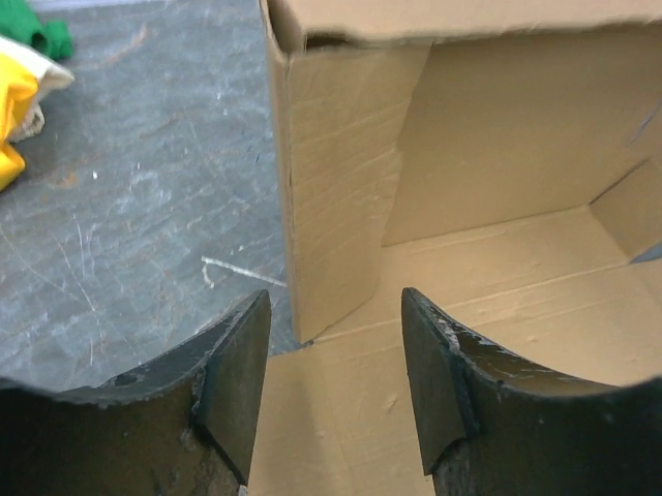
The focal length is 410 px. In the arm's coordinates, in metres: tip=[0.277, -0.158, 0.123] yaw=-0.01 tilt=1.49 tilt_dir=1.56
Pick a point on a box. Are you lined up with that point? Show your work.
Box: at (470, 144)
Where the gripper would land if lowered straight down: (319, 388)
Error right in the picture: about 0.075 m
Error up in the picture: about 0.100 m
Picture right, in the arm's axes = (cos(yaw), sin(yaw)) = (cos(-0.01), sin(-0.01)) = (1.000, -0.010)
Picture up, in the arm's axes = (-sin(yaw), cos(yaw)) = (0.010, 1.000)
Move = error right * picture right + error up * picture up = 0.075 * (1.000, -0.010) + 0.100 * (0.010, 1.000) = (0.076, 0.099) m
Target = tip + move = (0.277, -0.158) + (0.076, 0.099) = (0.353, -0.059) m
Length of the move = sqrt(0.076^2 + 0.099^2) = 0.125 m
Lined up (within 0.02 m)? 0.125 >= 0.02, so no
